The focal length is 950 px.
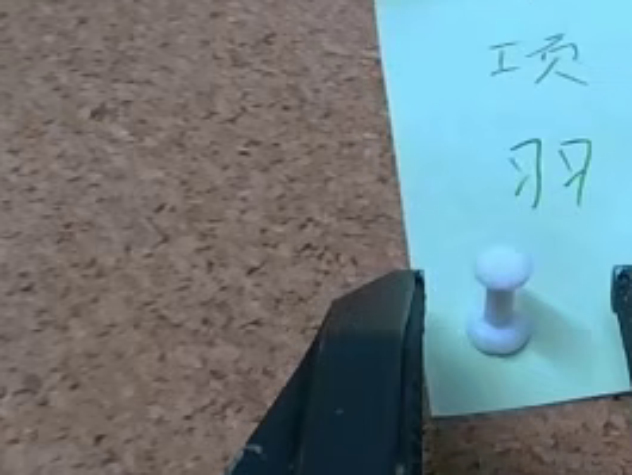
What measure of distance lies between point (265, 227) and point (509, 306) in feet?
0.116

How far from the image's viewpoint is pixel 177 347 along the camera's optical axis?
0.116 meters

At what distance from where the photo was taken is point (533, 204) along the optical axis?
0.123m

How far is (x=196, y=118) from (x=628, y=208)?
2.44 inches

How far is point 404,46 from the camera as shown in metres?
0.142

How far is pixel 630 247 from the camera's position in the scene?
0.117 metres

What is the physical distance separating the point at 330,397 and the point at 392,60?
78 mm

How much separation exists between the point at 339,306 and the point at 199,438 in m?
0.030

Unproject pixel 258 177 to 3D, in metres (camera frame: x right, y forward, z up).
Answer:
(-0.008, 0.131, 0.008)

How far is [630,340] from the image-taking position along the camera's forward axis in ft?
0.320

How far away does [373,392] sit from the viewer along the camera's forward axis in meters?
0.074

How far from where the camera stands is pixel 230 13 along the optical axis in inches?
5.91

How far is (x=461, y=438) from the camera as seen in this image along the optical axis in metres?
0.106

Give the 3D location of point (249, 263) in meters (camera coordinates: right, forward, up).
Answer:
(-0.008, 0.122, -0.003)

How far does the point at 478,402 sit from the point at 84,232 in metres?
0.056

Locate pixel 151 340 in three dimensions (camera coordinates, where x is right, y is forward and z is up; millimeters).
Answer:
(-20, 118, -12)

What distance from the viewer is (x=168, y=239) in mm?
126
